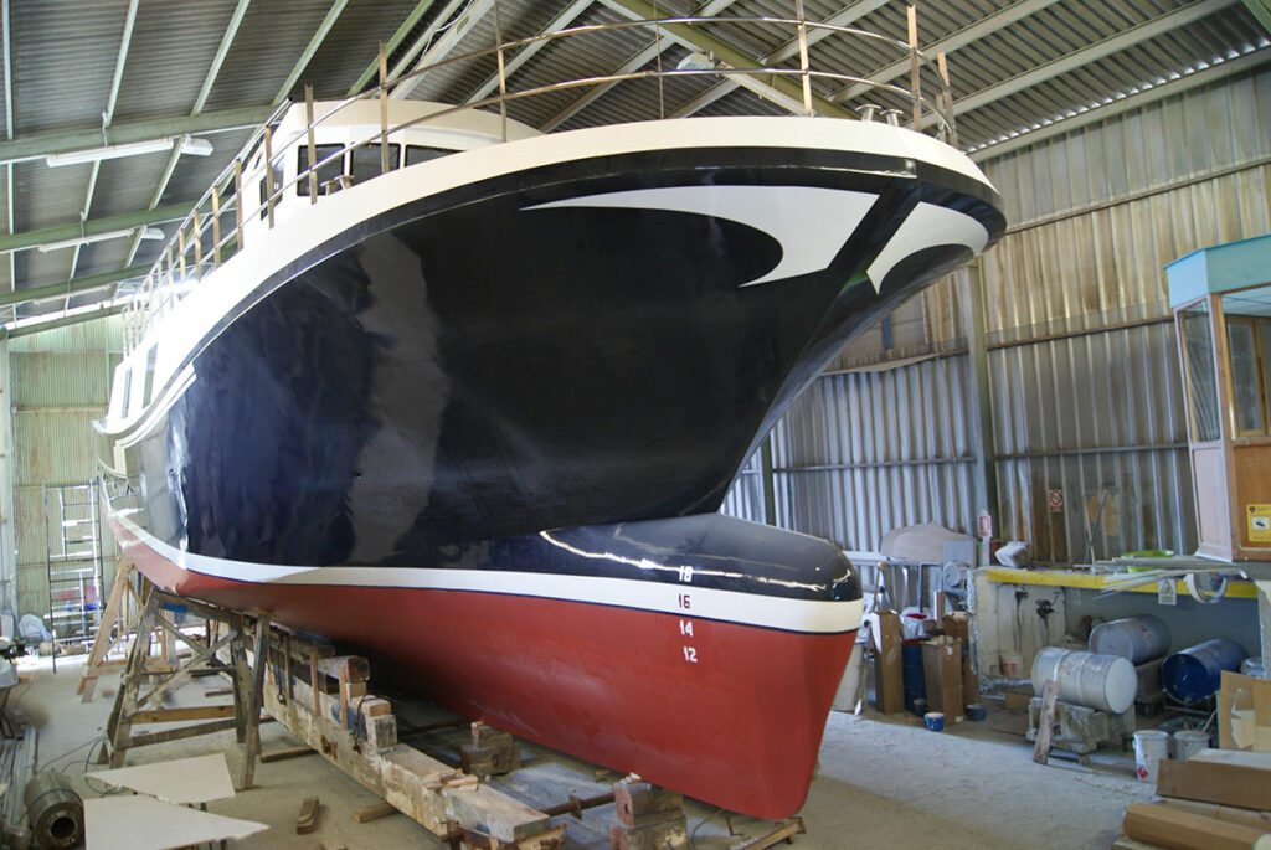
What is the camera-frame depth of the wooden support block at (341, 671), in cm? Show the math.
Edges: (318, 669), (370, 669)
Actual size parallel to the image plane ≈ 31.4 cm
Size in the image = 370 - 318 = 52 px
Focal length ≈ 900 px
Distance = focal length · actual size / size in the image = 900 · 31.4 / 52 = 543.5 cm
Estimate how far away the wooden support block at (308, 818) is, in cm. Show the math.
Edges: (315, 796), (303, 835)
Actual size parallel to the image plane ≈ 22.6 cm
Size in the image = √((315 - 303)² + (835 - 796)²) = 41 px
Distance = focal length · actual size / size in the image = 900 · 22.6 / 41 = 496.1 cm
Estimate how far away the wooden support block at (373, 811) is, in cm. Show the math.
Edges: (354, 818), (394, 807)
Actual size parallel to the image plane ≈ 23.8 cm
Size in the image = √((394 - 354)² + (818 - 807)²) = 41 px
Distance = focal length · actual size / size in the image = 900 · 23.8 / 41 = 522.4 cm
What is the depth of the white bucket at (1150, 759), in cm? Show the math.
Edges: (1154, 729), (1154, 784)
Actual size parallel to the image plane ≈ 34.0 cm
Size in the image = 784 - 729 = 55 px
Distance = focal length · actual size / size in the image = 900 · 34.0 / 55 = 556.4 cm
